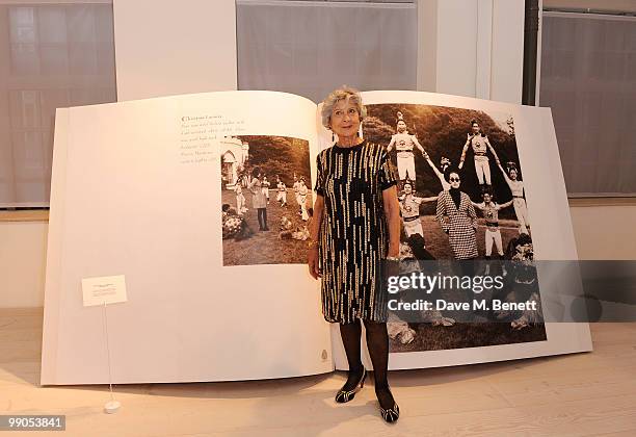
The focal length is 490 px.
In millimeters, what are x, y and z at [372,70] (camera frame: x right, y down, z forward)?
(411, -1115, 3693)

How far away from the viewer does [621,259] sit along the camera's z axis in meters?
3.78

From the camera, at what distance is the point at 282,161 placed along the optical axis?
7.66 feet

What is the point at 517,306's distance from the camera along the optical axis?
2549 mm

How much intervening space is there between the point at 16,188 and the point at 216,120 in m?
2.12

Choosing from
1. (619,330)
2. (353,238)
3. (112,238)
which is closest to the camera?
(353,238)

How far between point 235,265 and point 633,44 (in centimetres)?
356

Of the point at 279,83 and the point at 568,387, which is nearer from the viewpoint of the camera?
the point at 568,387

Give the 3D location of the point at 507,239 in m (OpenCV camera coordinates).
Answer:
(1.00, 0.11, 2.59)

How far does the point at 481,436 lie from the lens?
183cm

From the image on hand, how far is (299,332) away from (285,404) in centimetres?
32

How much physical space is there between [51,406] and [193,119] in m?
1.41

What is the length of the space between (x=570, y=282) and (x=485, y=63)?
5.14ft

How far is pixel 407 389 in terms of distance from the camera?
7.39ft

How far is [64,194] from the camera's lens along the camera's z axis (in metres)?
2.37

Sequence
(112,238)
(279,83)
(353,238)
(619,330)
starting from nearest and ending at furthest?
1. (353,238)
2. (112,238)
3. (619,330)
4. (279,83)

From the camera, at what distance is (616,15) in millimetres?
3727

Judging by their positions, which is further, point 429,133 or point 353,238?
point 429,133

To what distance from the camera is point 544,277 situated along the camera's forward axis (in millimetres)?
2664

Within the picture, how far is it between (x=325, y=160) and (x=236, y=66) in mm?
1599

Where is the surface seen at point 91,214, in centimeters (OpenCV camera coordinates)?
(-108, -2, 234)

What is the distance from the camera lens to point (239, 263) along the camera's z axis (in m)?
2.26
